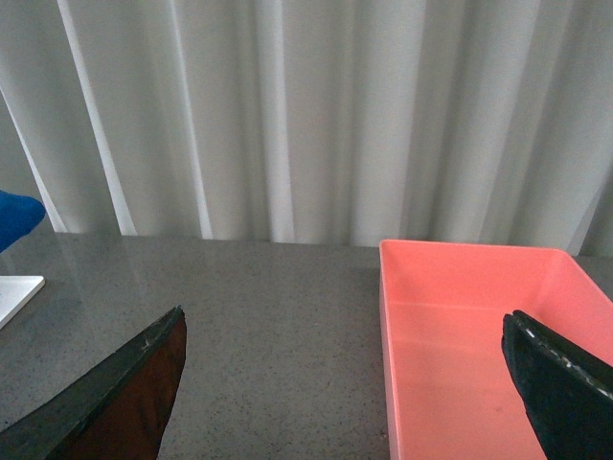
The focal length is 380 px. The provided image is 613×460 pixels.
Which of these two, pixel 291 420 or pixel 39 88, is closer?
pixel 291 420

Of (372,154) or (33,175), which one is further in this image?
(33,175)

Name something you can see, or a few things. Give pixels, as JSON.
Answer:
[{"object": "pink bin", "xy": [470, 249]}]

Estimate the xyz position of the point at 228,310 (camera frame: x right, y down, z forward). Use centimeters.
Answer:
(-11.3, 10.9, 55.3)

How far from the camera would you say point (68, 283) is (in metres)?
0.616

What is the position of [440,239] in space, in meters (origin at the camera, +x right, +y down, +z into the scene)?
(0.251, 0.008, 0.717)

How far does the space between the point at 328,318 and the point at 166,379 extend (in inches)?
18.04

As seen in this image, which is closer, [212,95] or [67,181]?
[212,95]

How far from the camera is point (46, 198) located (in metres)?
0.726

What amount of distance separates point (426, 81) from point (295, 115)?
203 millimetres

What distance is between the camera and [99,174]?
715mm

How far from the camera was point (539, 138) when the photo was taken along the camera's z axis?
2.005 ft

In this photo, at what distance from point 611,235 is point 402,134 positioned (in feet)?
1.371

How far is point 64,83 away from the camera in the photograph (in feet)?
2.091

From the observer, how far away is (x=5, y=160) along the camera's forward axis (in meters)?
0.704

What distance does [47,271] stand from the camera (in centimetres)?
64.7

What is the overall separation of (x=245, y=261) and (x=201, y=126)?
23.6 centimetres

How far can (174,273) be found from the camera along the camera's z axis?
2.086 feet
